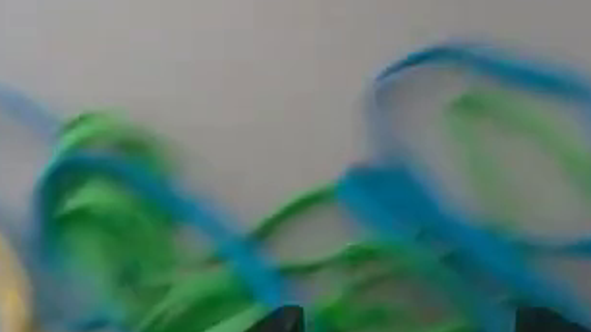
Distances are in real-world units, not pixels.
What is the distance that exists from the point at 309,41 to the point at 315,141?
0.092ft

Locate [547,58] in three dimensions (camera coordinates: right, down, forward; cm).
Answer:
(6.5, -2.8, 16.0)

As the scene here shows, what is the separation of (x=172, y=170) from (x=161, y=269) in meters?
0.026

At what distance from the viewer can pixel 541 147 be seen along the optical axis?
0.491ft

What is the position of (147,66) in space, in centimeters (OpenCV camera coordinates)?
(-3.6, -2.4, 16.1)

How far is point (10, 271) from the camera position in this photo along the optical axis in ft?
0.458

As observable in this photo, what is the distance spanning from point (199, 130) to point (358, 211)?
0.142ft

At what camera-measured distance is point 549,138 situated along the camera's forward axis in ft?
0.494

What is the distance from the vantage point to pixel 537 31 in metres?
0.163

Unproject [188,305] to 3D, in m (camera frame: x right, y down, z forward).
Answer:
(-0.021, 0.028, 0.125)

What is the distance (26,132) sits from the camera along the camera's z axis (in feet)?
0.508

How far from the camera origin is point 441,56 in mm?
160

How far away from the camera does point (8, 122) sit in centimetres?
15.6

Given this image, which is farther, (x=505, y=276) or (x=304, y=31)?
(x=304, y=31)

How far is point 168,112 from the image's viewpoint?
15.6 centimetres

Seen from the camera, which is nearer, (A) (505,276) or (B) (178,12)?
(A) (505,276)

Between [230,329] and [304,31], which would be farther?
[304,31]

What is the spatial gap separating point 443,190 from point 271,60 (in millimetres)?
54

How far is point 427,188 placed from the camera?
145mm

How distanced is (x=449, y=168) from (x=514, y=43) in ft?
0.134
